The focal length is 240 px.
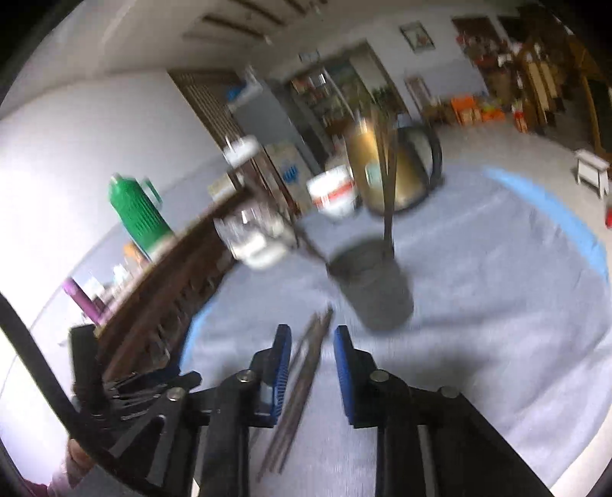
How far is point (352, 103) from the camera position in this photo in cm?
388.4

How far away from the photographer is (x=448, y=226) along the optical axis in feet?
1.21

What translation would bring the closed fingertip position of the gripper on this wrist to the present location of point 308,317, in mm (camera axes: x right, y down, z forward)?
(-4, 44, 261)

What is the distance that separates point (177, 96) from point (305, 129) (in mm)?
1778

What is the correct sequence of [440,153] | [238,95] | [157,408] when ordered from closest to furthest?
[157,408]
[440,153]
[238,95]

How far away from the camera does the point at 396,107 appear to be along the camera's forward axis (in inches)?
145.57

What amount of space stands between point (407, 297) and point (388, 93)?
505.5 centimetres

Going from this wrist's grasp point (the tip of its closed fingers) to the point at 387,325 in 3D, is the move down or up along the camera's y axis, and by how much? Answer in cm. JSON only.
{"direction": "down", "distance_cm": 3.2}

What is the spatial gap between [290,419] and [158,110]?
272.1 cm

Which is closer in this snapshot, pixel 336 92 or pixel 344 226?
pixel 344 226

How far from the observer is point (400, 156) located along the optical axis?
41.0 centimetres

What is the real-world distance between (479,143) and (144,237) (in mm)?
3213

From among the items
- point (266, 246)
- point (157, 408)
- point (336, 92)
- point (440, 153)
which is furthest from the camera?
point (336, 92)

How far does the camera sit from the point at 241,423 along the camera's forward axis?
5.9 cm

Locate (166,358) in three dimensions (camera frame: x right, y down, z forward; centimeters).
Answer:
(-38.5, 23.9, 51.4)

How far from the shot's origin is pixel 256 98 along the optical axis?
236.1 centimetres

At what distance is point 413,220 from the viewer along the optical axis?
1.448ft

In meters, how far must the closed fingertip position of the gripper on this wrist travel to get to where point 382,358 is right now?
0.17

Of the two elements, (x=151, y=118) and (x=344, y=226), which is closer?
(x=344, y=226)

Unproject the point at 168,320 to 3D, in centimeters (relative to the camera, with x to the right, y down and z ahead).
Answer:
(-39.1, 14.0, 55.9)

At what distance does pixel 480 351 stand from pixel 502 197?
327mm

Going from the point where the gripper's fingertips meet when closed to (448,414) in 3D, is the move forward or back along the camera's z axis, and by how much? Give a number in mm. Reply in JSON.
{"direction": "back", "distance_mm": 71}

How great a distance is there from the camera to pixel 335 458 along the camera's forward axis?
0.19 meters

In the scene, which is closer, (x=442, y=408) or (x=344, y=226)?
(x=442, y=408)

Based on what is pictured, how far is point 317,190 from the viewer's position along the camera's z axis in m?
0.56

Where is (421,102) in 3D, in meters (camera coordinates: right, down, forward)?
(2.047, -3.078, 3.146)

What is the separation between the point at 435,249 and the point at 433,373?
8.32 inches
